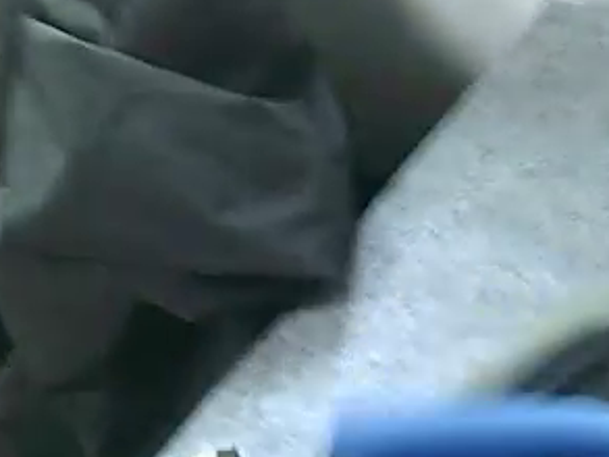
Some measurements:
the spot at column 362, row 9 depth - 69 cm
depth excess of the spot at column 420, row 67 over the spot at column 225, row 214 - 24 cm
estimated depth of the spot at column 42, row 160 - 47 cm
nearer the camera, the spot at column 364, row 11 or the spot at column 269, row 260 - the spot at column 269, row 260
